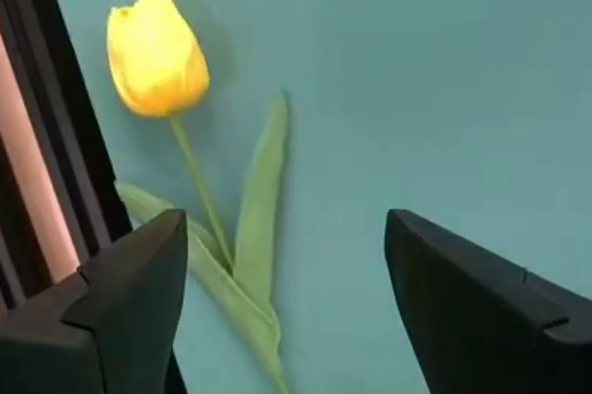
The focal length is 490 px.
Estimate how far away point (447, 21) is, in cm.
18.5
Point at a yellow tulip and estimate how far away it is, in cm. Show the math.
Position in the image: (157, 53)
Opposite edges: (127, 6), (179, 110)
Size in pixels = sqrt((179 - 127)**2 + (110 - 6)**2) = 116 px
Real size ~ 4.7 cm
Depth = focal length * real size / size in pixels = 490 * 4.7 / 116 = 19.9 cm
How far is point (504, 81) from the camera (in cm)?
18.4
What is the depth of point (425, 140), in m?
0.20
